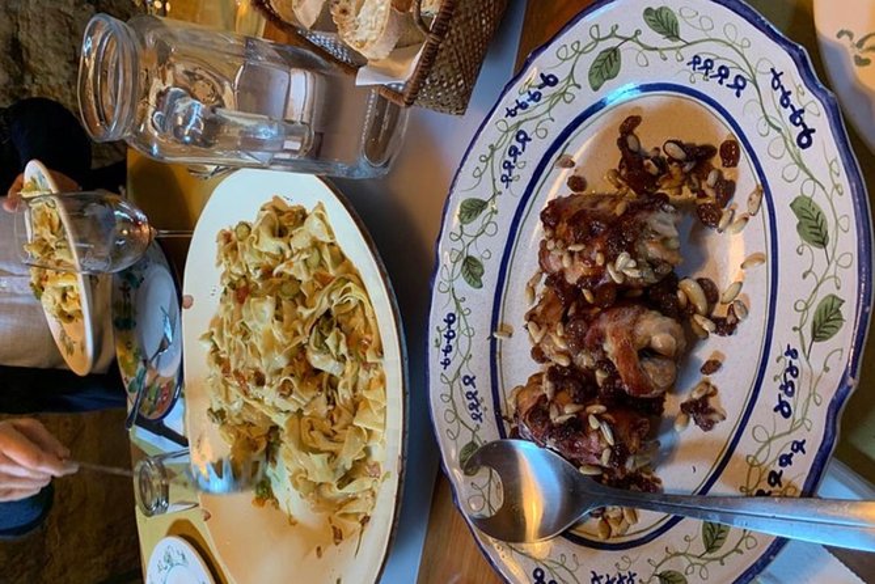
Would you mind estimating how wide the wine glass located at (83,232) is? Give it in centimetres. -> 7.9
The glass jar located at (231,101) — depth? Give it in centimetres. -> 98.0
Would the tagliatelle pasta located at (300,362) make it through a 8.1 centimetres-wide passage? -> no
